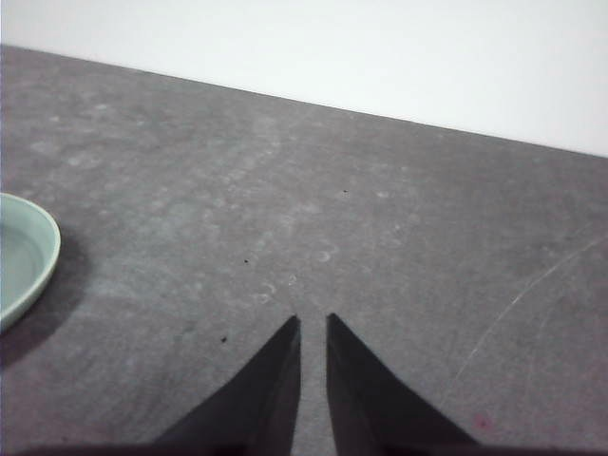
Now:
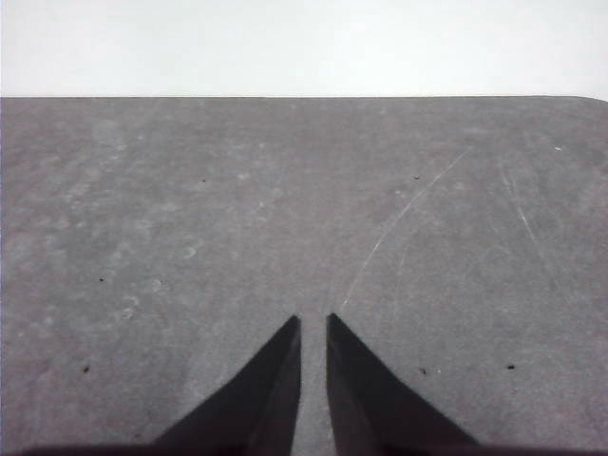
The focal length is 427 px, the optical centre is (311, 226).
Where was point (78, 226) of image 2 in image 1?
[232, 207]
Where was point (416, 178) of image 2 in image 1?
[568, 238]
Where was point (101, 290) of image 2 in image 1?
[244, 270]
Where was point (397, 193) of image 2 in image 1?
[544, 249]
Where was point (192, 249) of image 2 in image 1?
[327, 254]
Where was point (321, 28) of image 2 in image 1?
[490, 64]
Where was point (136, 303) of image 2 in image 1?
[272, 291]
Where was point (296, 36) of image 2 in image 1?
[462, 68]
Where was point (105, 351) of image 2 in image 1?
[242, 328]
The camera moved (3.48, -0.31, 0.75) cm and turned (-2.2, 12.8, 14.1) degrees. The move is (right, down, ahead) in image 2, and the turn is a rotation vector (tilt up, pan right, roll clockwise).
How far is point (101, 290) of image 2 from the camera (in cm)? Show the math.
Match in image 1: (244, 270)
Lens distortion: small
With the camera's turn undone = (244, 270) rotated by (2.2, -12.8, -14.1) degrees = (154, 284)
Parallax in x = 154 − 101 = 53 px
Pixels from centre = 154 − 311 = -157 px
Depth = (focal length × move right − pixels from centre × move ahead) ÷ parallax = (427 × 3.48 − (-157) × 0.75) ÷ 53 = (1485.96 − (-117.75)) ÷ 53 = 1603.71 ÷ 53 = 30.3 cm
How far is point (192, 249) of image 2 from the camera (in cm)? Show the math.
Match in image 1: (327, 254)
Lens distortion: small
With the camera's turn undone = (327, 254) rotated by (2.2, -12.8, -14.1) degrees = (236, 245)
Parallax in x = 236 − 192 = 44 px
Pixels from centre = 236 − 311 = -75 px
Depth = (focal length × move right − pixels from centre × move ahead) ÷ parallax = (427 × 3.48 − (-75) × 0.75) ÷ 44 = (1485.96 − (-56.25)) ÷ 44 = 1542.21 ÷ 44 = 35.1 cm
